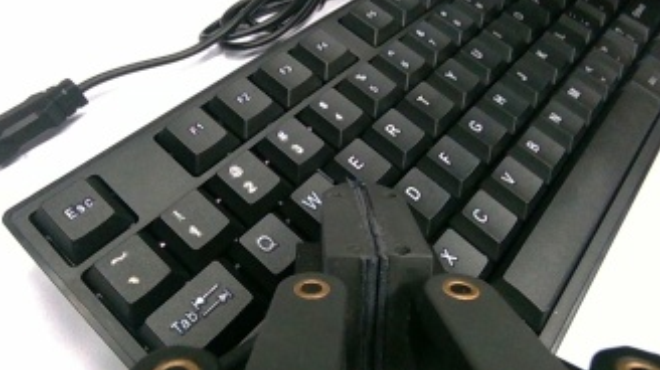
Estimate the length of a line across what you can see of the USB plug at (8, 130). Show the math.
Actual size ~ 1.3 cm
Opposite edges: (0, 115), (20, 152)
Apparent size = sqrt((20 - 0)**2 + (152 - 115)**2) = 42 px
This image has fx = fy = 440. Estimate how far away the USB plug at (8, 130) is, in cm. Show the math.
Distance = focal length * actual size / apparent size = 440 * 1.3 / 42 = 13.6 cm
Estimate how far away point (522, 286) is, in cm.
11.8
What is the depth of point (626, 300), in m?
0.14
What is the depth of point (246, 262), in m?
0.11
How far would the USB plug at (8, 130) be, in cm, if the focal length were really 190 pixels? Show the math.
Distance = focal length * actual size / apparent size = 190 * 1.3 / 42 = 5.9 cm
